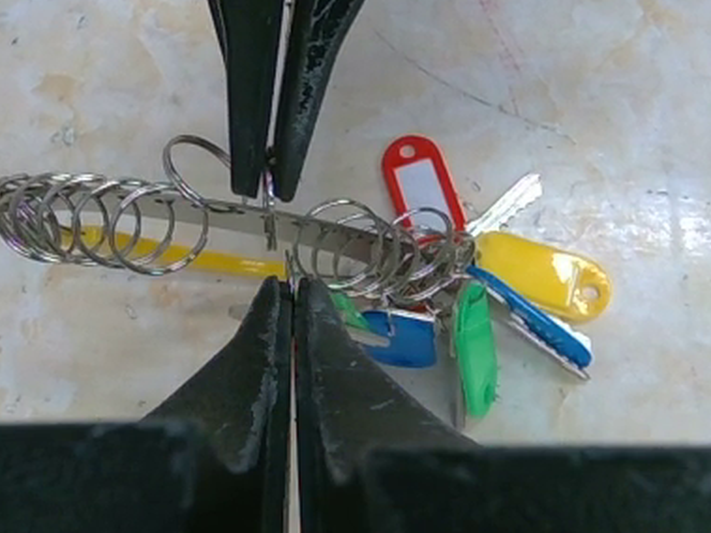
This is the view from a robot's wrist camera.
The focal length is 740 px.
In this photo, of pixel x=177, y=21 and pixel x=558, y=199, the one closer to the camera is pixel x=558, y=199.
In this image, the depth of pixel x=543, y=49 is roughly 27.7 centimeters.
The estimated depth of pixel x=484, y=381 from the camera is 23.7 centimeters.
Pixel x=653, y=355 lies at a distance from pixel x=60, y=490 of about 23.7 centimeters.
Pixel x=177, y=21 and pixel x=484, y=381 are 19.9 centimeters apart.
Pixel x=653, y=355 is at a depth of 24.4 centimeters.
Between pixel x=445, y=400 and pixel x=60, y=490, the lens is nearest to pixel x=60, y=490.
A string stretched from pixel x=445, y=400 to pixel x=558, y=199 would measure 8.0 centimeters.
